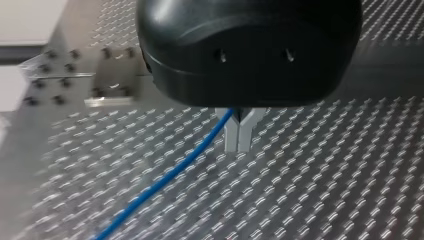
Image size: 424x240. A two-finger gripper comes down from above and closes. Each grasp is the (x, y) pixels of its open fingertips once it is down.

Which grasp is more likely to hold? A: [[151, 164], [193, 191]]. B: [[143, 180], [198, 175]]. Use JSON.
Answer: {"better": "A", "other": "slips"}

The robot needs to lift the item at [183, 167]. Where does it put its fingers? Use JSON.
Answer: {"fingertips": [[166, 155], [236, 141]]}

